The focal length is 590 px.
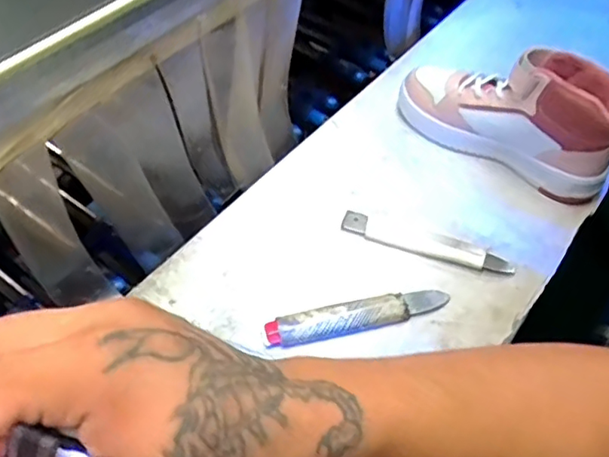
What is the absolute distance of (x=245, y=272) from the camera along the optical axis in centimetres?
56.6

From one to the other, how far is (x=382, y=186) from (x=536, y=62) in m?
0.19

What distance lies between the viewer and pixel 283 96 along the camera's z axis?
0.63 metres

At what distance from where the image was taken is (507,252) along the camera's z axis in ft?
1.87

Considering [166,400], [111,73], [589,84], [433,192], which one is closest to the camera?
[166,400]

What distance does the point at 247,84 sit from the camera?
1.825 ft

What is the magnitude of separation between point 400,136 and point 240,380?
0.50m

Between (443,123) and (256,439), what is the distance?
484mm

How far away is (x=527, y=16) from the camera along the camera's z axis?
0.77m

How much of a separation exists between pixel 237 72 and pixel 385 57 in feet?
1.09

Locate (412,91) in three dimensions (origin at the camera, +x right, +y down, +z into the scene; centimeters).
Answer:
(11.9, -15.0, 64.5)

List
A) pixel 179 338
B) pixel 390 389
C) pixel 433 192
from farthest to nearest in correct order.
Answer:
1. pixel 433 192
2. pixel 390 389
3. pixel 179 338

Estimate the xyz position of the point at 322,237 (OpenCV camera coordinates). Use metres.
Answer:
(0.018, 0.009, 0.585)

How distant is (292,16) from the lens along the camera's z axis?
1.801ft

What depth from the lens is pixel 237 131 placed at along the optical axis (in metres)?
0.59

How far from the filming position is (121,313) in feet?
0.73

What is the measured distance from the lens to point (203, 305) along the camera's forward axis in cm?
53.9

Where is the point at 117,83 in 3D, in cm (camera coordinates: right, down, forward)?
(-13.1, -10.1, 42.3)

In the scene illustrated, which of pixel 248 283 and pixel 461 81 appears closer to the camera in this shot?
pixel 248 283

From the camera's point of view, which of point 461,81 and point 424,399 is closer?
point 424,399

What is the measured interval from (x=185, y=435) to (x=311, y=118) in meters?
0.58

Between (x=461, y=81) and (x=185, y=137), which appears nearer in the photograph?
(x=185, y=137)

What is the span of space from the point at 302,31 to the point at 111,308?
697 millimetres
